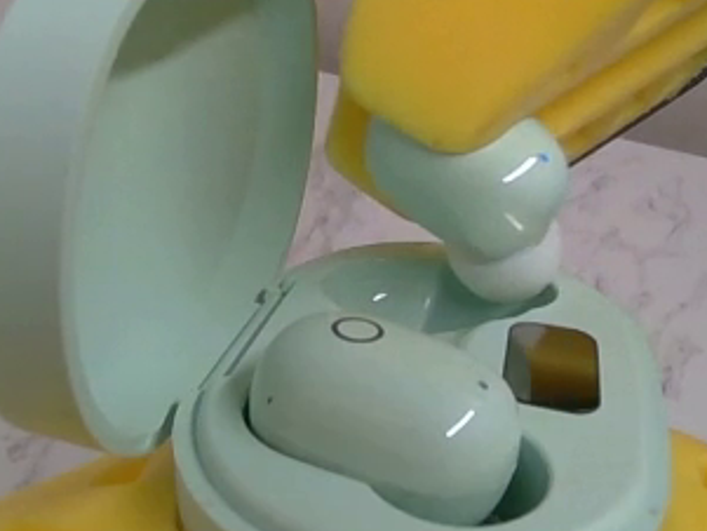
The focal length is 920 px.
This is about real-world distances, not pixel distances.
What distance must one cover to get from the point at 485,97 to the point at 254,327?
1.20 inches

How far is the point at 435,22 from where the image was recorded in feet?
0.264

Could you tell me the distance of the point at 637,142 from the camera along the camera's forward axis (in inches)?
27.23

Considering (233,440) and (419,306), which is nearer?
(233,440)

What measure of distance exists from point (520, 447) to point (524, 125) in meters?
0.032

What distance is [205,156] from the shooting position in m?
0.094

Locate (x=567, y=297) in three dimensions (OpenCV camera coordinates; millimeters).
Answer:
(23, 3, 96)

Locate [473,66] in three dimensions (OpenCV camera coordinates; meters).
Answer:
(0.011, -0.018, 0.080)

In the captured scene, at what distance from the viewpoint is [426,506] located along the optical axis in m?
0.064

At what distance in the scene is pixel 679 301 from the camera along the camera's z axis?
550 mm

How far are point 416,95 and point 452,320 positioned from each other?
26 mm

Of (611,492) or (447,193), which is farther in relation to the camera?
(447,193)

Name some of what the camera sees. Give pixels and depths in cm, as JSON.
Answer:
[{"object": "held earbud", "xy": [482, 207], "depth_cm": 8.4}]

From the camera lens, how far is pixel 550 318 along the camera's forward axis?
0.091 metres

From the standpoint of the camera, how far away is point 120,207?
80mm

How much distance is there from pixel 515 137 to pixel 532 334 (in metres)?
0.019

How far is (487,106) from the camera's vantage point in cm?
8.1

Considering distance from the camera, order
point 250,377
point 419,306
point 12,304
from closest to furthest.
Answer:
point 12,304
point 250,377
point 419,306
